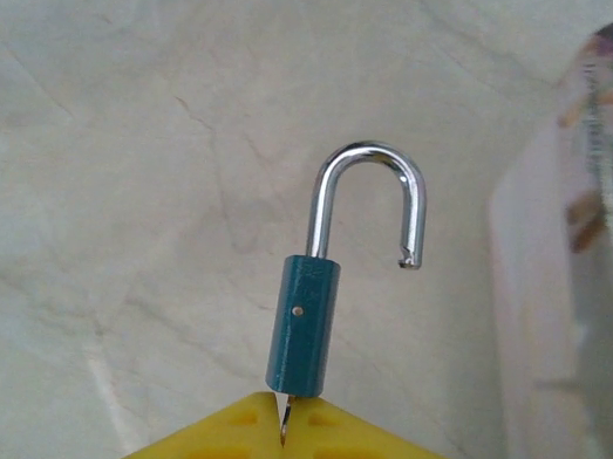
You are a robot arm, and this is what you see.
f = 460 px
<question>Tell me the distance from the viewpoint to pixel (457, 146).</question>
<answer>Roughly 20.1 centimetres.</answer>
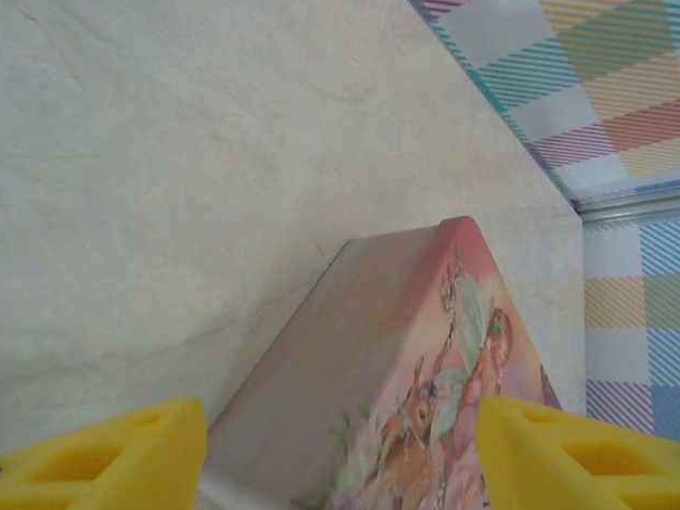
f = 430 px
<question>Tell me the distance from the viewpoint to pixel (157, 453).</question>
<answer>Roughly 7.0 centimetres.</answer>
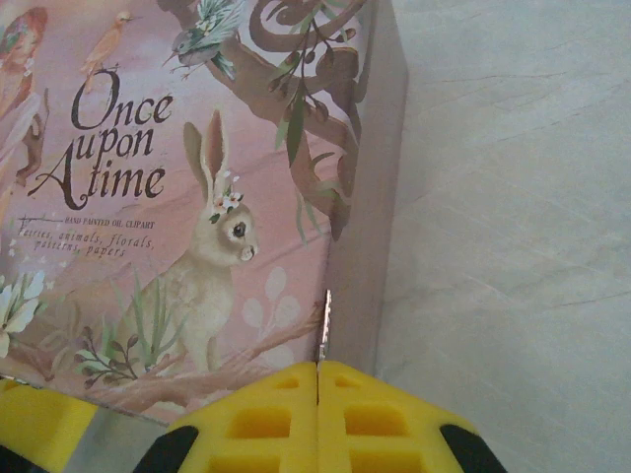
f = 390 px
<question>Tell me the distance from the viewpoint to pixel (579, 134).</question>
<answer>Roughly 16.2 centimetres.</answer>
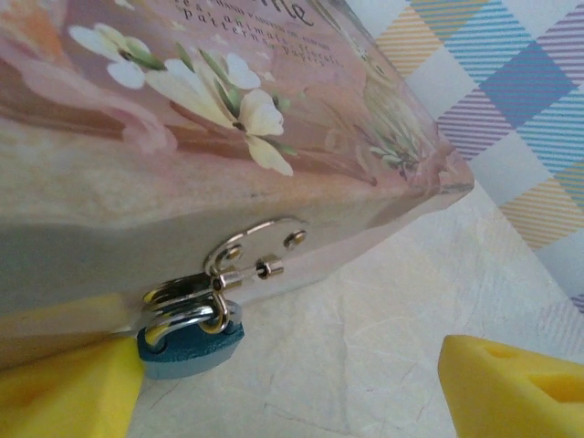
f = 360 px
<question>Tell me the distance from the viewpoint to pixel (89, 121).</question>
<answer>Roughly 5.4 centimetres.</answer>
